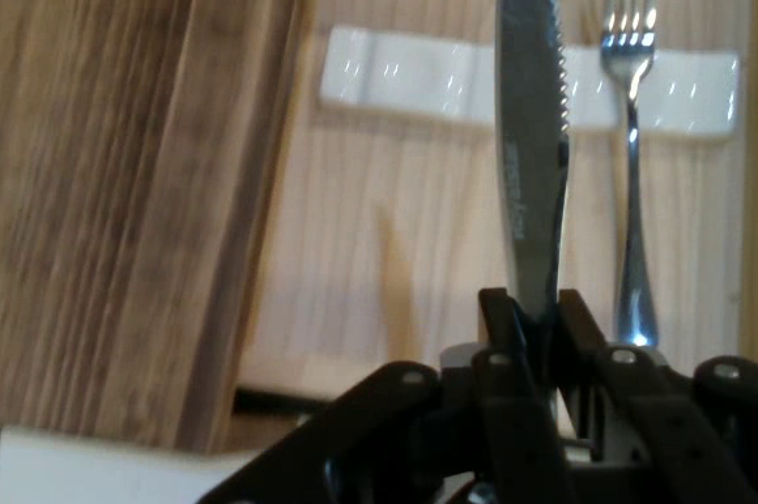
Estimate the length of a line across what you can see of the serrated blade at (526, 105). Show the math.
True size: about 1.3 cm
Edges: (497, 107), (565, 103)
Apparent size = sqrt((565 - 497)^2 + (107 - 103)^2) = 68 px
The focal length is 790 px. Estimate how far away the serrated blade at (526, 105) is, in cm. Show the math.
Depth = focal length * true size / apparent size = 790 * 1.3 / 68 = 15.1 cm
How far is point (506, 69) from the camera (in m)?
0.156
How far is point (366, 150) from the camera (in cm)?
45.3
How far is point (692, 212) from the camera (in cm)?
41.9
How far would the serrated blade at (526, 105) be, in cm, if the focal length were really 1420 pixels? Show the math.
Depth = focal length * true size / apparent size = 1420 * 1.3 / 68 = 27.1 cm
